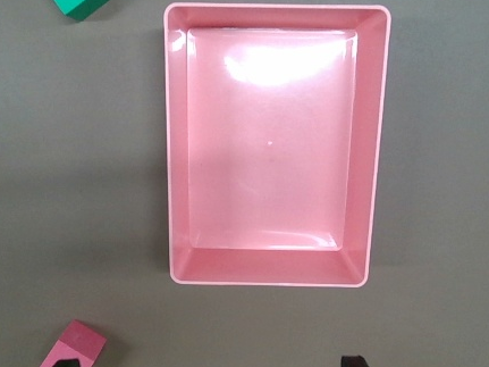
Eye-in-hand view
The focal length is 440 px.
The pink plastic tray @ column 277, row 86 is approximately 9.5in in width.
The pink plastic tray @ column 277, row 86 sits 22.4in from the camera.
